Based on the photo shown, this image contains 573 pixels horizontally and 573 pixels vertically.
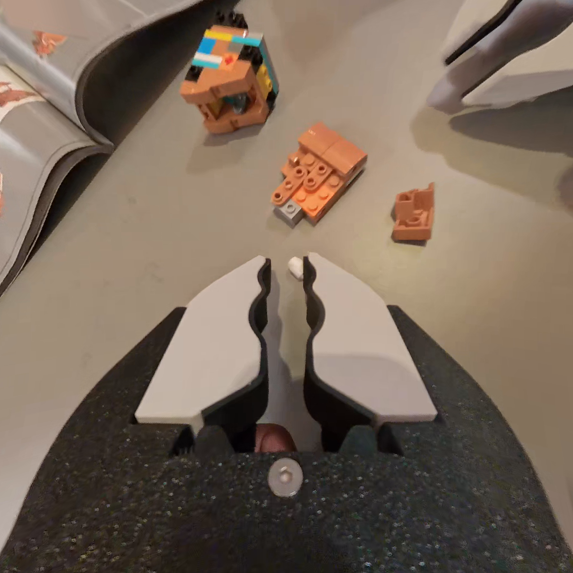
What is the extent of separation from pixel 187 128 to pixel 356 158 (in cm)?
11.1

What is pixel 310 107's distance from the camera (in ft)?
0.536

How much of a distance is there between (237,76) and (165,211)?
3.31 inches

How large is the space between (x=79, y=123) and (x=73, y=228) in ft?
0.209

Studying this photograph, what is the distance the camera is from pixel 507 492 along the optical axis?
5.2 cm

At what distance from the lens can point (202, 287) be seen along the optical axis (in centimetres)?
16.4

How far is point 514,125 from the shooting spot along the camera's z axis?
13.7 cm

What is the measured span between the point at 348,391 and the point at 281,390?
0.275 ft

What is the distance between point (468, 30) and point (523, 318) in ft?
0.400

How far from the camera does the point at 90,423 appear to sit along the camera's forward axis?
6.3 centimetres

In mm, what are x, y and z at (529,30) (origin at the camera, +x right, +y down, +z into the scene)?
(121, -128, 141)

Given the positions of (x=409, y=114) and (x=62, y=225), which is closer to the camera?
(x=409, y=114)

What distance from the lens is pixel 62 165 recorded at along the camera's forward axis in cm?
17.4

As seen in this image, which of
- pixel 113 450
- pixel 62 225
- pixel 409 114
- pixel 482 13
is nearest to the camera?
pixel 113 450

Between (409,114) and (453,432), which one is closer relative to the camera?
(453,432)

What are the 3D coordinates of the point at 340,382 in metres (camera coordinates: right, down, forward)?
(0.013, 0.023, 0.071)

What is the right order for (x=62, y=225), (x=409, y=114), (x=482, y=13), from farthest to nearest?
(x=62, y=225) > (x=409, y=114) > (x=482, y=13)

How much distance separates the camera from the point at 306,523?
45 millimetres

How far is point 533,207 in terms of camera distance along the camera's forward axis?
0.131 m

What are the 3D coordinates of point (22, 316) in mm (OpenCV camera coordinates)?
(-171, 19, 189)

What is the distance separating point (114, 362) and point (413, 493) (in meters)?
0.172

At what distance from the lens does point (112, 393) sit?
0.069 m

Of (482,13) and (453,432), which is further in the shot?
(482,13)
